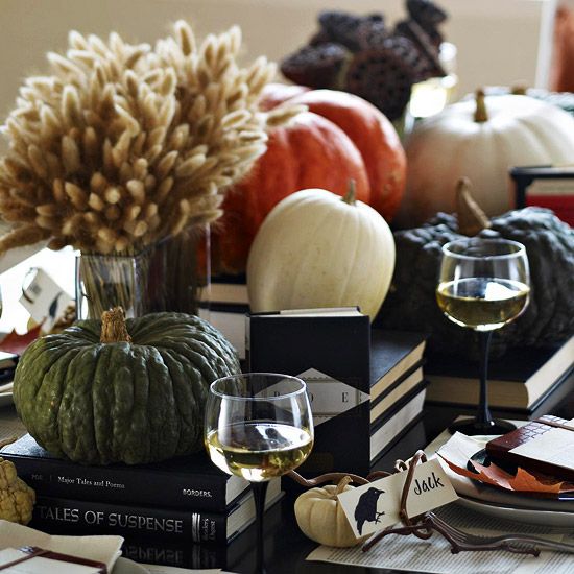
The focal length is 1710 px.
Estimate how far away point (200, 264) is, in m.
2.140
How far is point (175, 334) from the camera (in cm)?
175.6
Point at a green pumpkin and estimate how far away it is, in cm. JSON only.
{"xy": [122, 386], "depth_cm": 166.9}
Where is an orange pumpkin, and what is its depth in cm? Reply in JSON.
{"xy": [311, 164], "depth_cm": 231.2}
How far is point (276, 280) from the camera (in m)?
2.021
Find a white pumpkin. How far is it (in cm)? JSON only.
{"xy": [320, 255], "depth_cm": 200.1}
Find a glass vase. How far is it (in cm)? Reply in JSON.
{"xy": [147, 278], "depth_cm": 203.2}
